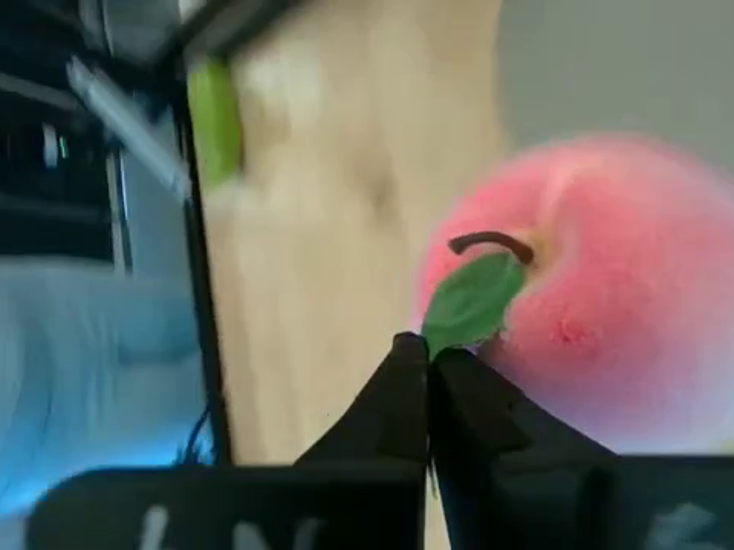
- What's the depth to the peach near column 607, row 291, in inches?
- Roughly 3.7 in.
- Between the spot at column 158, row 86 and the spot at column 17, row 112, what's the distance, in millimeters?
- Roughly 241 mm.
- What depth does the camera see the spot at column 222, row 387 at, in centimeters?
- Roughly 46.7 cm.
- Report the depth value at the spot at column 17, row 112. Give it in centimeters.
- Roughly 61.6 cm.
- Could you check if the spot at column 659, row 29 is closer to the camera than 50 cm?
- Yes.
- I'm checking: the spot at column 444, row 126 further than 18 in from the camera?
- No.
